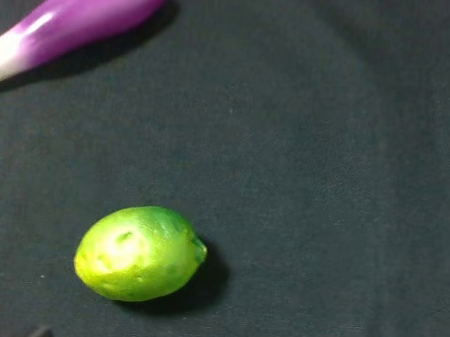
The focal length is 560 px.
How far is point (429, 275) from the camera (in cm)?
41.9
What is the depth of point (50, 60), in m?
0.477
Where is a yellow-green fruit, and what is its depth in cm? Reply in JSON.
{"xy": [140, 254], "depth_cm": 35.9}
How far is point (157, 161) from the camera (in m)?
0.450
